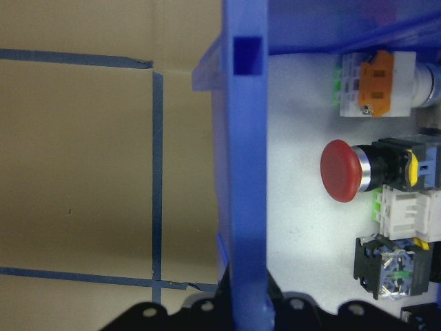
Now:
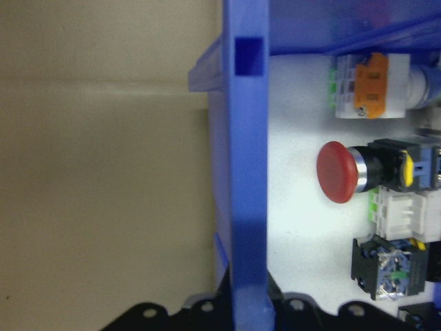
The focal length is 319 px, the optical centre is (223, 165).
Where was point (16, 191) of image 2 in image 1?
out of view
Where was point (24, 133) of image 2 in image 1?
out of view
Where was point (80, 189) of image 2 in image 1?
out of view
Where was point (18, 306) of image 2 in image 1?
out of view
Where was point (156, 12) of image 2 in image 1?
out of view
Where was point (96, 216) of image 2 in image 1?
out of view
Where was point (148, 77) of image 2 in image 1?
out of view
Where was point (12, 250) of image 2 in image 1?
out of view
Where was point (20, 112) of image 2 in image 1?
out of view
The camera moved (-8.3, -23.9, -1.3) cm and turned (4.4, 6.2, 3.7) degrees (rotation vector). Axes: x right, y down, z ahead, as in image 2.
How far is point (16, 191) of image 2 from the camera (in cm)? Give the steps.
Match in image 1: out of view, so can't triangulate
Depth by eye ≈ 27.2 cm
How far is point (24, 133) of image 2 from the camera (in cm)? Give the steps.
Match in image 1: out of view, so can't triangulate
Depth by eye ≈ 26.5 cm
